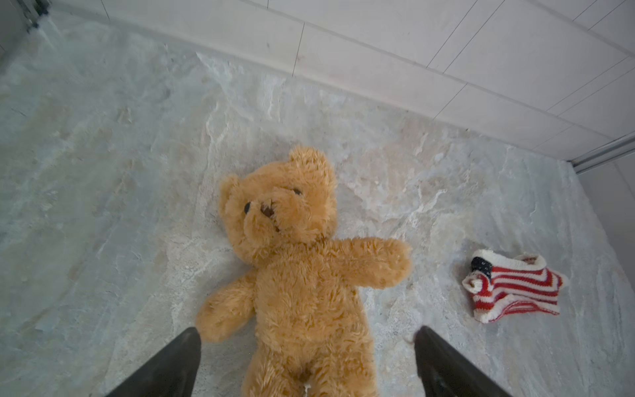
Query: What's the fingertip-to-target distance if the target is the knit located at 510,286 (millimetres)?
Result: about 421 mm
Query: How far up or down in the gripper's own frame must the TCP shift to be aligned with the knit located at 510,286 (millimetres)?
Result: 170 mm down
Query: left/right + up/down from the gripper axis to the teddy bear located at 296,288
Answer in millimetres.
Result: 7 mm left, 54 mm down
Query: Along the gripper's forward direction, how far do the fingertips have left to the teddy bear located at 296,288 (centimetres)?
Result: about 8.2 cm
